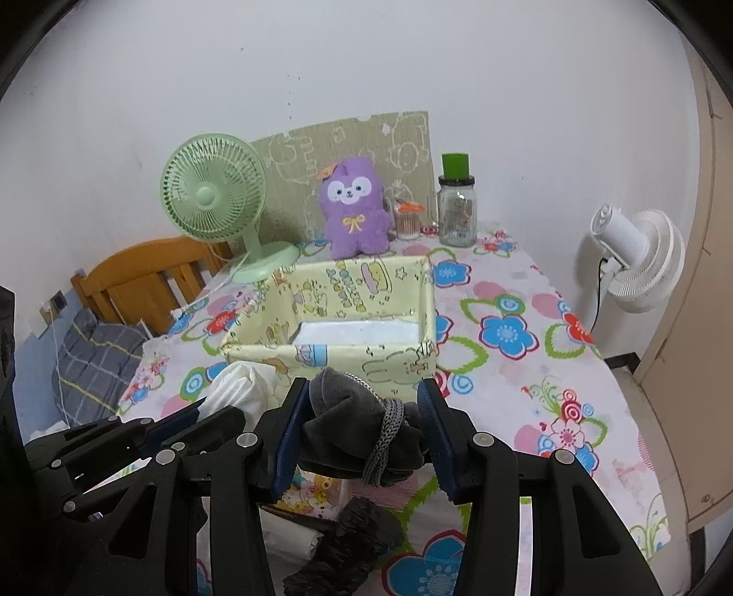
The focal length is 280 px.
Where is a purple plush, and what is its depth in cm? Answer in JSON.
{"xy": [349, 199], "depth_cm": 53.4}
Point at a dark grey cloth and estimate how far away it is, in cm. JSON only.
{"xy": [339, 439], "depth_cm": 9.3}
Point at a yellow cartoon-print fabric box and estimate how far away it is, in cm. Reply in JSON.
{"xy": [362, 288], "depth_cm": 35.3}
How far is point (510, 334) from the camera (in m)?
0.33
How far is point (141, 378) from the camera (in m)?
0.37
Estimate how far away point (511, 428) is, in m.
0.23
